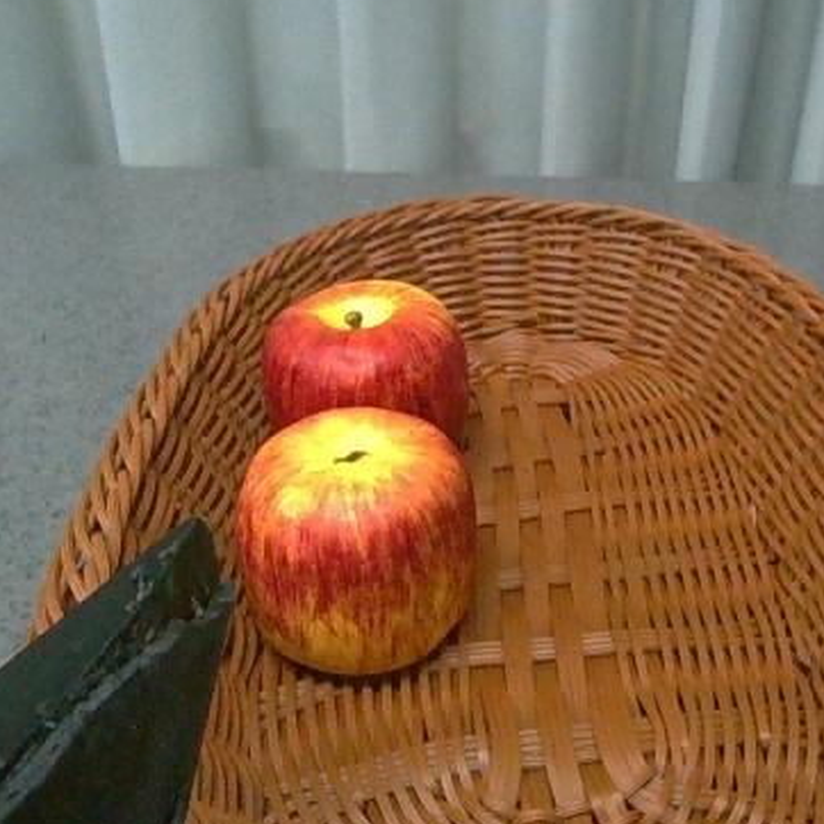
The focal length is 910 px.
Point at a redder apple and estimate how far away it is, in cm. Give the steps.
Position in the image: (367, 358)
Edge pixels: (262, 350), (466, 363)
Size in the image = √((466 − 262)² + (363 − 350)²) = 204 px
Actual size ≈ 6.8 cm
Distance from the camera = focal length × actual size ÷ size in the image = 910 × 6.8 ÷ 204 = 30.3 cm
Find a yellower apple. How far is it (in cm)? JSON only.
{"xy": [358, 540], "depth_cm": 22.6}
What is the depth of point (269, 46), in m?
0.652
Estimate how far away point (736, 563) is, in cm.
29.6
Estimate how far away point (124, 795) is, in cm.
7.8
